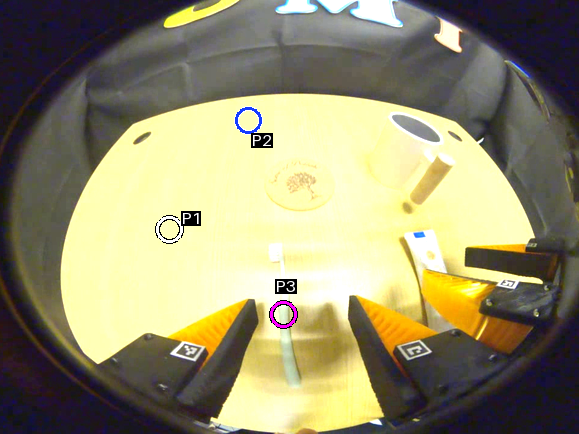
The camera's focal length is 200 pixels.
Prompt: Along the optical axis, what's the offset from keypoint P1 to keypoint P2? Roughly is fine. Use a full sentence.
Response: Seen from the camera, keypoint P2 lies further off than keypoint P1 by about 14 centimetres.

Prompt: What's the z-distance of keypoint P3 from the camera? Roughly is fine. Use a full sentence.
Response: Keypoint P3 has a depth from the camera of 17 centimetres.

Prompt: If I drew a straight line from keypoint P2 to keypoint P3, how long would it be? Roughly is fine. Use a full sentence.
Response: The straight-line distance between keypoint P2 and keypoint P3 is 41 centimetres.

